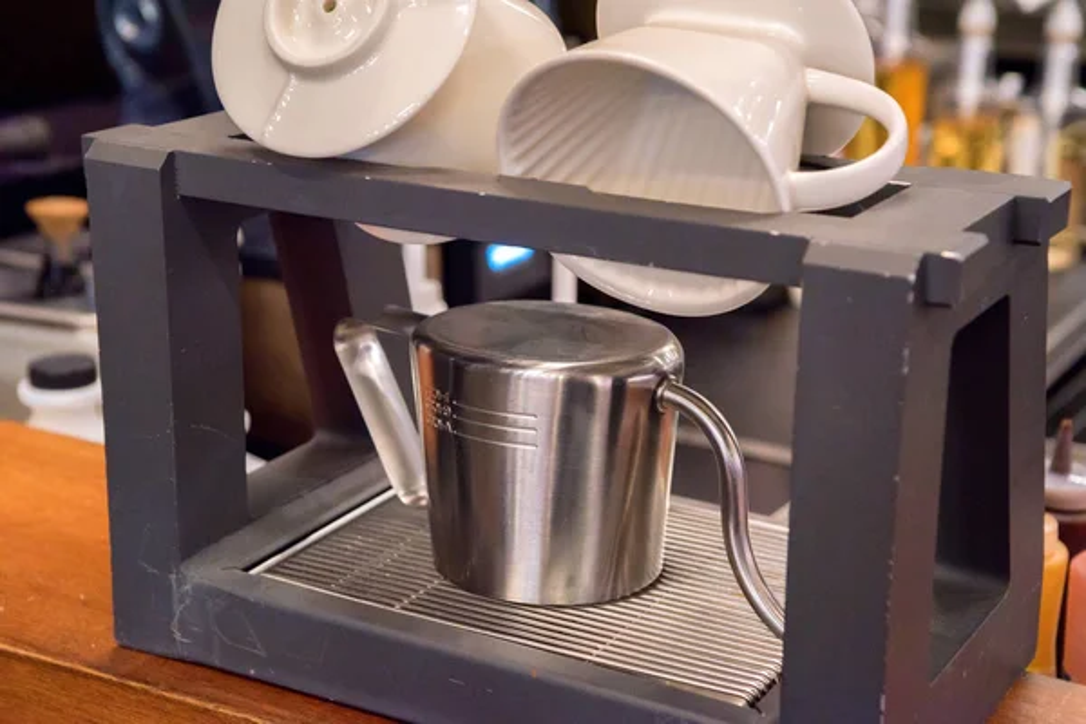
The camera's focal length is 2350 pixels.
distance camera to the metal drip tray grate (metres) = 0.822
